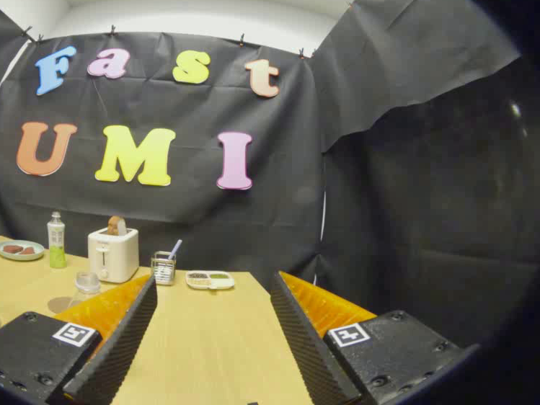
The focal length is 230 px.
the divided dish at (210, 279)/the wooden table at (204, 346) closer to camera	the wooden table
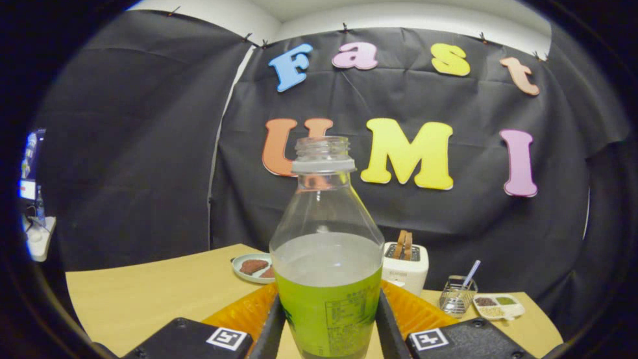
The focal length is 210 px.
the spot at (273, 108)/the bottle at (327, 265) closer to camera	the bottle at (327, 265)
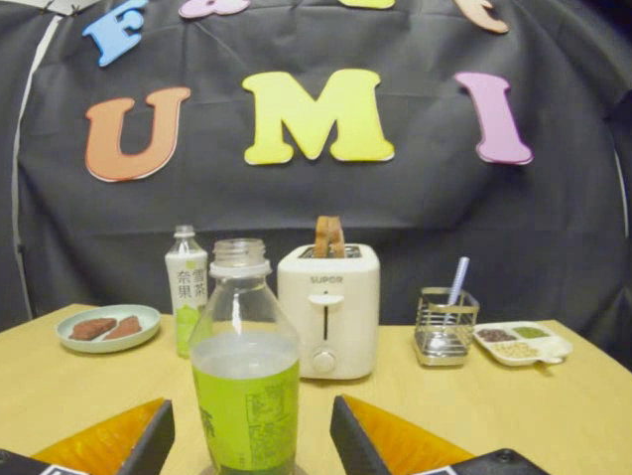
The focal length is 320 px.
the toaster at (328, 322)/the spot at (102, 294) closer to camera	the toaster at (328, 322)
